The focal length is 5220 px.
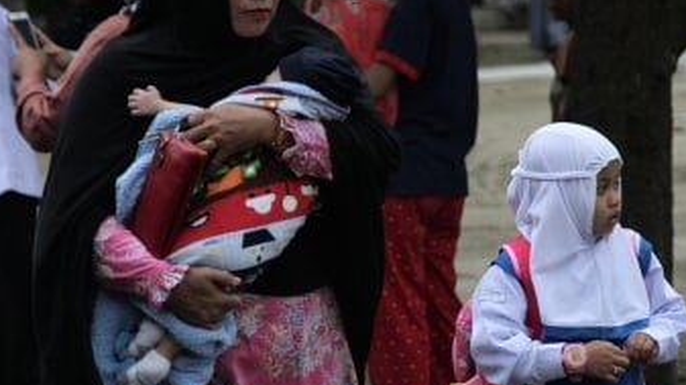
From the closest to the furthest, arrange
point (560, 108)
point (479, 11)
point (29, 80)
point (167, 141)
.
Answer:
point (167, 141)
point (29, 80)
point (560, 108)
point (479, 11)

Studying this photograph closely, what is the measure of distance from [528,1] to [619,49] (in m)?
28.3

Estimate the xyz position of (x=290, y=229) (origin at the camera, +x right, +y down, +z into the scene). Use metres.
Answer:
(-0.11, 0.07, 10.53)

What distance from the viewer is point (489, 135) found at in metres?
32.6

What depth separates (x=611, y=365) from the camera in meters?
10.7

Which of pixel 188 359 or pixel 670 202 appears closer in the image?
pixel 188 359

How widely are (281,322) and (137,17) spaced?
2.34 ft

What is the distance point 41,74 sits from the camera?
14720mm

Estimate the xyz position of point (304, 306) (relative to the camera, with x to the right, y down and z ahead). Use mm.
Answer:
(-78, 231, 10565)

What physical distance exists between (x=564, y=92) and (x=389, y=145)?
21.1 ft

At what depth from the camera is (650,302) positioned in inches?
438

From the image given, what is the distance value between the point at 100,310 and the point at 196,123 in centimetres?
43

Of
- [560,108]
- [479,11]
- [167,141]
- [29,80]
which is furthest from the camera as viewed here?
[479,11]

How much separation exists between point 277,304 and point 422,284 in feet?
18.3

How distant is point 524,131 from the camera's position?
107 ft

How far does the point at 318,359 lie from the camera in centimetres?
1055

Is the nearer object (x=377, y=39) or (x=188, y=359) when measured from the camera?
(x=188, y=359)

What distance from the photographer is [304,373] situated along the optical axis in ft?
34.4

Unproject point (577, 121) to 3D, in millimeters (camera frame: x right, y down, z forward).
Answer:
(743, -226, 16554)

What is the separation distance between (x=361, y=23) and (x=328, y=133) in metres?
5.52

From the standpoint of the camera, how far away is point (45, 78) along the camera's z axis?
14770 millimetres

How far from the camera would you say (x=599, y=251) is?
10894 mm

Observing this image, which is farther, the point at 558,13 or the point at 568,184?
the point at 558,13
